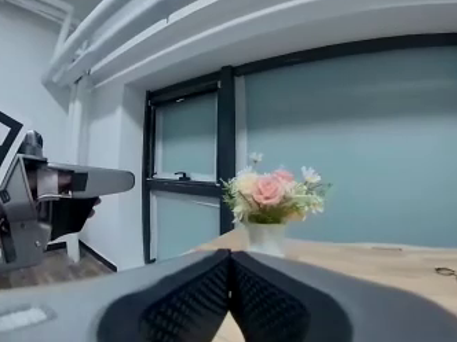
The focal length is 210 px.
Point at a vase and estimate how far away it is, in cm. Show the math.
Location: (264, 236)
Edges: (247, 238), (283, 240)
Size in the image = √((283 − 247)² + (240 − 238)²) = 36 px
True size ≈ 6.4 cm
Distance from the camera = focal length × true size ÷ size in the image = 210 × 6.4 ÷ 36 = 37.3 cm
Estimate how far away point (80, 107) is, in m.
2.01
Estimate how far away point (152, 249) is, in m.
1.94
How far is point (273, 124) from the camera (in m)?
1.38
